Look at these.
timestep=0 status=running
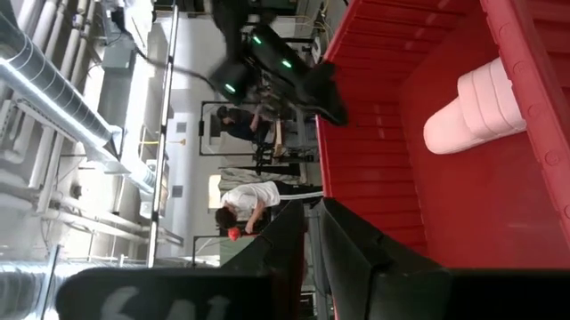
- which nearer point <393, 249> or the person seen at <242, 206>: Point <393, 249>.
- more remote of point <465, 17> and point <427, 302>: Point <465, 17>.
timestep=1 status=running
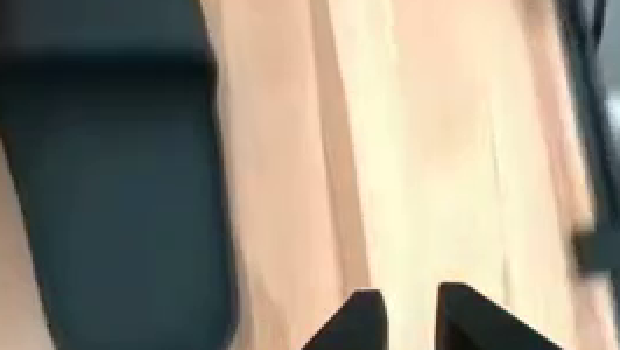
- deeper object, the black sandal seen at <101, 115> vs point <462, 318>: The black sandal seen at <101, 115>.
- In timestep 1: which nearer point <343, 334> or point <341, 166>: Point <343, 334>.
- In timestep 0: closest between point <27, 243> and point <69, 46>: Point <27, 243>.
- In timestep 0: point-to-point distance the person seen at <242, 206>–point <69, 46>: 2.44 m.
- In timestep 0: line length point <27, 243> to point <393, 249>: 3.26 m.
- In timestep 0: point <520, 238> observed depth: 0.39 m.
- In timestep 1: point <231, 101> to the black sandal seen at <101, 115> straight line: 0.07 m.
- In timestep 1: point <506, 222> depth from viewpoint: 0.38 m.
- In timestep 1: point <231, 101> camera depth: 0.36 m.
